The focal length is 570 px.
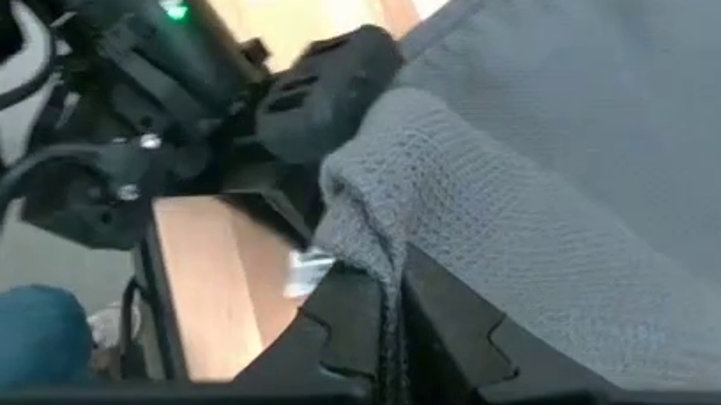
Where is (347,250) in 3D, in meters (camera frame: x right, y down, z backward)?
(-0.002, 0.007, -0.092)

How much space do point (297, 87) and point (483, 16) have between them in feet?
0.477

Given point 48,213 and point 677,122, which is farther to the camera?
point 677,122

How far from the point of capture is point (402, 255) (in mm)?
95

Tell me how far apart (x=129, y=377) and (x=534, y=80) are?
0.828ft

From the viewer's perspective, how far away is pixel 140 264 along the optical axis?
32.7cm

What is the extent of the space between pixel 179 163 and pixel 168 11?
57 mm

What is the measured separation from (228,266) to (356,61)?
157mm

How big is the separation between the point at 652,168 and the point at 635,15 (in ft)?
0.265

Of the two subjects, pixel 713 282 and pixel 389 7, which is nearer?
pixel 713 282

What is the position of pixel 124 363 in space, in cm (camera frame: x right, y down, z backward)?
(-11.9, 8.1, -28.8)

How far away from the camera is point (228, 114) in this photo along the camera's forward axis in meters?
0.223

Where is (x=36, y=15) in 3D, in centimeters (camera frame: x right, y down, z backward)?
(-11.6, -6.7, -19.4)

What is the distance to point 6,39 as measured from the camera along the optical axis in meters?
0.182

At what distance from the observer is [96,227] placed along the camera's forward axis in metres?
0.217

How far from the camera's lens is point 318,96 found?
0.195 m

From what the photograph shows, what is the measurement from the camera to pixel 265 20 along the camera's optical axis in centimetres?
34.5

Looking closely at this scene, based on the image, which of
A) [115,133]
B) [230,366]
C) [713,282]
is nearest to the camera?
[115,133]

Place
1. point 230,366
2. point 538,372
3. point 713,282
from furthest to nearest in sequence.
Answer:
point 230,366
point 713,282
point 538,372

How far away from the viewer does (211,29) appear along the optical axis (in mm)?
217

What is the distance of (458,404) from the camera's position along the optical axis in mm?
66

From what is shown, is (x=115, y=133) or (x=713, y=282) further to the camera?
(x=713, y=282)
